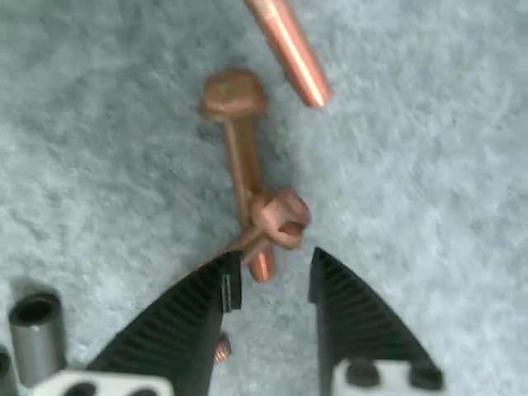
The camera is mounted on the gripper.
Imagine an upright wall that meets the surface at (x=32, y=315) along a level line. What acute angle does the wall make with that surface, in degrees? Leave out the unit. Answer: 0
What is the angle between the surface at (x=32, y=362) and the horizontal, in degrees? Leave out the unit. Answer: 4
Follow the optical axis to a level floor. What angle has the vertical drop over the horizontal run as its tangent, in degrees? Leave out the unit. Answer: 64
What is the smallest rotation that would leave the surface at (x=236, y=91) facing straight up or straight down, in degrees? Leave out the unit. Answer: 19
